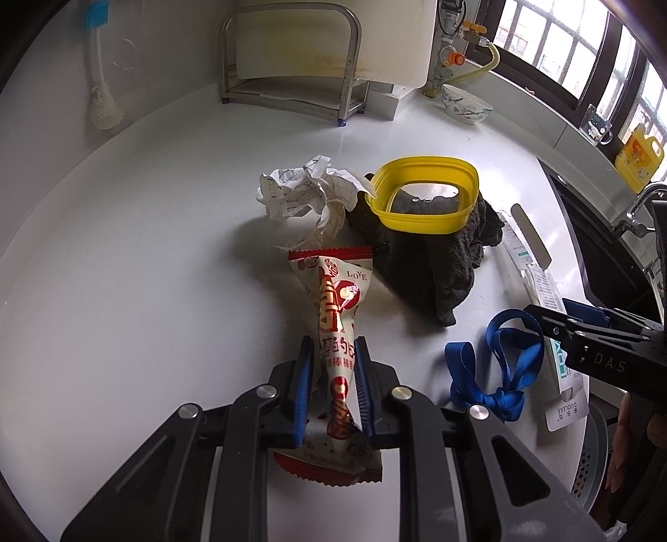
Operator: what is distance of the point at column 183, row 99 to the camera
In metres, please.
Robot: Roughly 0.250 m.
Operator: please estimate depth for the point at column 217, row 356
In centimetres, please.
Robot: Its depth is about 12.5 cm.
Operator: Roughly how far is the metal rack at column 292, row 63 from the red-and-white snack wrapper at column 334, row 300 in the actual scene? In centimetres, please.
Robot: Roughly 32.4 cm in a straight line.
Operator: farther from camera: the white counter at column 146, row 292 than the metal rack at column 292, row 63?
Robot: No
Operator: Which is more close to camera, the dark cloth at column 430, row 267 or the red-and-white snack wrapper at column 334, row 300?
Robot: The red-and-white snack wrapper, it seems.
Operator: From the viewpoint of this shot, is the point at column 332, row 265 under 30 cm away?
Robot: Yes
